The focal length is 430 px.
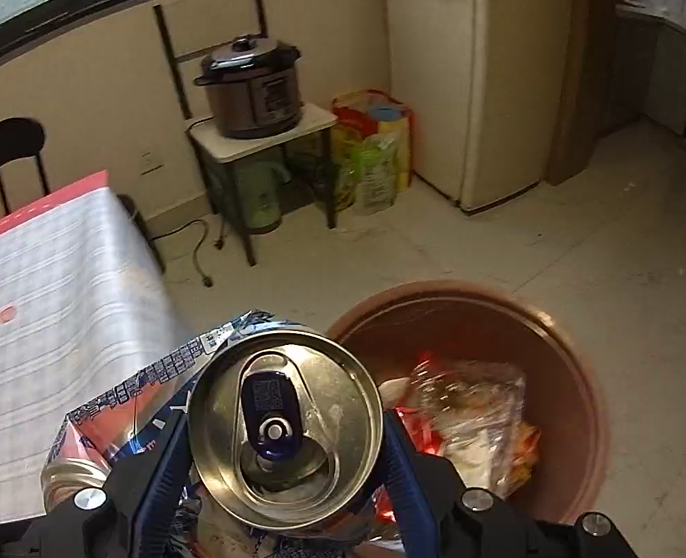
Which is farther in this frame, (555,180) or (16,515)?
(555,180)

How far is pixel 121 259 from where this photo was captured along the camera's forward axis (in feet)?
1.20

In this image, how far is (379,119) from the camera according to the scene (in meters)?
1.50

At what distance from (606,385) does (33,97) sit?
1917 millimetres

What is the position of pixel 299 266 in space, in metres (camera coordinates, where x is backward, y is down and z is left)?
(-1.408, -0.043, 0.144)

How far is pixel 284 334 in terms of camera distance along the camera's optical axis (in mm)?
107

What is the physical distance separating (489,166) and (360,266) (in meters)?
0.59

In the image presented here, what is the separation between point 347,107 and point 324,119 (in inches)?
17.08

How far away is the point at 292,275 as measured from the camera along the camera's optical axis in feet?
4.53

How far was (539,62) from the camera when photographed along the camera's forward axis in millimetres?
1231

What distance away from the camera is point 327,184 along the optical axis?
141.6cm

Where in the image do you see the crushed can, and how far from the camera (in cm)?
(283, 420), 9.2 cm

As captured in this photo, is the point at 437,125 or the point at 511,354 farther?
the point at 437,125

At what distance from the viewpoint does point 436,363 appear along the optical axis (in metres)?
0.40

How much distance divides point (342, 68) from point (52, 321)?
5.035 ft

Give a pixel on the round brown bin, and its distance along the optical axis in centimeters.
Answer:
(571,375), 32.7 centimeters

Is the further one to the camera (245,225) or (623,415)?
(245,225)

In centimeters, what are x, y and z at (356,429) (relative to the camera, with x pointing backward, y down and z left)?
(-10.3, 3.8, -0.4)

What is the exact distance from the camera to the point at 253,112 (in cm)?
108.6
